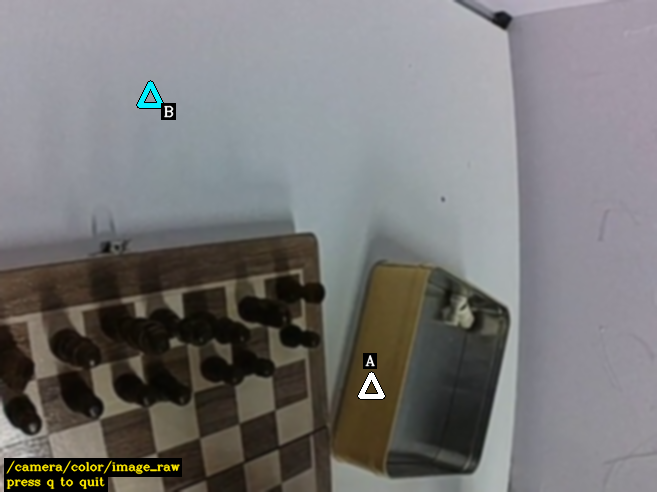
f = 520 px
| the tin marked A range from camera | 16.2 inches |
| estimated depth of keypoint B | 11.8 inches |
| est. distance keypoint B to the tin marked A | 10.8 inches |
